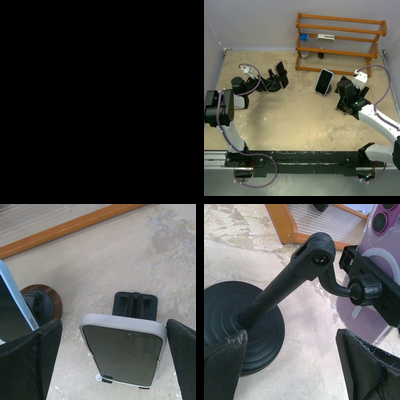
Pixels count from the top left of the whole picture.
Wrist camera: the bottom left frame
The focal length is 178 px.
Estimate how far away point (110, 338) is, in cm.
14.8
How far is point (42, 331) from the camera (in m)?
0.11
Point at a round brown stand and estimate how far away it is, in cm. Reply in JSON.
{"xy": [49, 298], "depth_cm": 29.9}
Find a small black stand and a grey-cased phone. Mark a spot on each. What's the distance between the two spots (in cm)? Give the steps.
Small black stand: pixel (134, 304), depth: about 26.1 cm
Grey-cased phone: pixel (124, 354), depth: about 16.7 cm
Gap in the image plane: about 5.2 cm
Depth gap = 26.1 - 16.7 = 9.4 cm
Total distance = sqrt(gap in the image plane^2 + depth gap^2) = sqrt(5.2^2 + 9.4^2) = 10.7 cm
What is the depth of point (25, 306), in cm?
22.2
